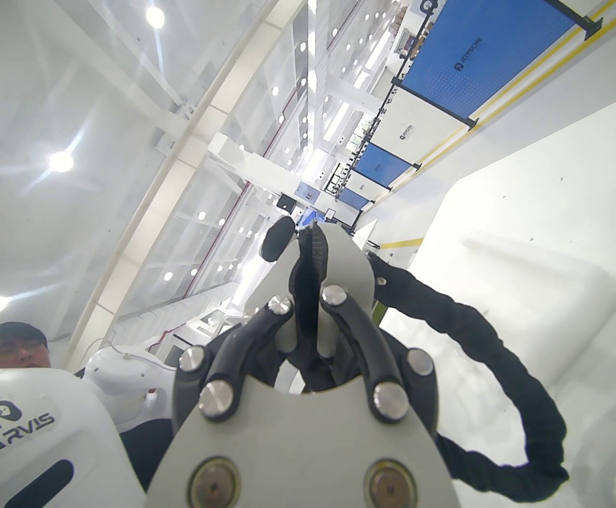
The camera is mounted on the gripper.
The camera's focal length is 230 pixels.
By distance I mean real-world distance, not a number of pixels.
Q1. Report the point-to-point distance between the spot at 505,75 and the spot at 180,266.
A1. I'd say 6.95 metres.

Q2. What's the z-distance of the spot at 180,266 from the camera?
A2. It's roughly 5.99 metres from the lens.

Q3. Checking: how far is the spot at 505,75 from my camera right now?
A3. About 2.10 metres from the camera.

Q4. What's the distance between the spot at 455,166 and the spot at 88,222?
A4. They're about 5.32 metres apart.

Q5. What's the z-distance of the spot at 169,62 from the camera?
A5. About 3.33 metres from the camera.

